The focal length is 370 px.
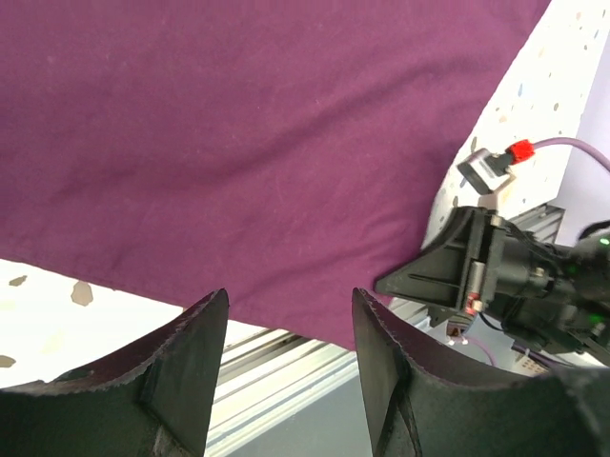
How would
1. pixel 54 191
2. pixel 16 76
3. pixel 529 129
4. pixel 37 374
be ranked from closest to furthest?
pixel 16 76
pixel 54 191
pixel 37 374
pixel 529 129

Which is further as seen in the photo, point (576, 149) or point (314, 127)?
point (576, 149)

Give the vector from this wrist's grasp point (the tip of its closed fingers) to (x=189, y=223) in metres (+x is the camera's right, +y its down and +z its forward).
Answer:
(-0.074, -0.030, 0.101)

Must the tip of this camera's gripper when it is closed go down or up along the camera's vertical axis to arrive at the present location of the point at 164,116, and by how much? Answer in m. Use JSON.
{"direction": "up", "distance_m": 0.092}

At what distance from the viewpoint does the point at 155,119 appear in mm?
214

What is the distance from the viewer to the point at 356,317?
0.452ft

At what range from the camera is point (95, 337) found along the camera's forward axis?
0.790 feet

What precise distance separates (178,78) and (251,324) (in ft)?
0.65

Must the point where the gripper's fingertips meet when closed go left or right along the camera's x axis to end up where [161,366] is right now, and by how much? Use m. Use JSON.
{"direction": "left", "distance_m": 0.024}

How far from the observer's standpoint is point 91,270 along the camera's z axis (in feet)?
0.73

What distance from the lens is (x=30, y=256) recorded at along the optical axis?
200 millimetres

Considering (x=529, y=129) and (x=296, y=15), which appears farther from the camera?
(x=529, y=129)

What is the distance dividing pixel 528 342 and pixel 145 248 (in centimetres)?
44.5

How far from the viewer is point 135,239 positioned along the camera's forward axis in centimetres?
23.2

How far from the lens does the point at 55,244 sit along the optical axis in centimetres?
20.5

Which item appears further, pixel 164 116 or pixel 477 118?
pixel 477 118

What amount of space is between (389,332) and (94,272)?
19.7cm

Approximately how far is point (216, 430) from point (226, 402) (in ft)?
0.10

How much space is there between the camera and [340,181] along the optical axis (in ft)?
1.05

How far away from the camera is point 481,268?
33.5 centimetres

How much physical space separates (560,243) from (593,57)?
33.7 cm

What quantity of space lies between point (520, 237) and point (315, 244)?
0.20 metres

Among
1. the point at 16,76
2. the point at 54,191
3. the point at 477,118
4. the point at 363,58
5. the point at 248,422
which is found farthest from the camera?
the point at 477,118

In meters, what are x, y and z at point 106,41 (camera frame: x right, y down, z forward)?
(-0.104, -0.097, 0.187)

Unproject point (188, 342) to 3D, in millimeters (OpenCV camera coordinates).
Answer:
(-32, 29, 96)

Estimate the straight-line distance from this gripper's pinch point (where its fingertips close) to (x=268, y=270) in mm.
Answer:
160

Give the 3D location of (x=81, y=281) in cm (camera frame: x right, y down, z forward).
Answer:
(-13.9, 3.0, 22.3)
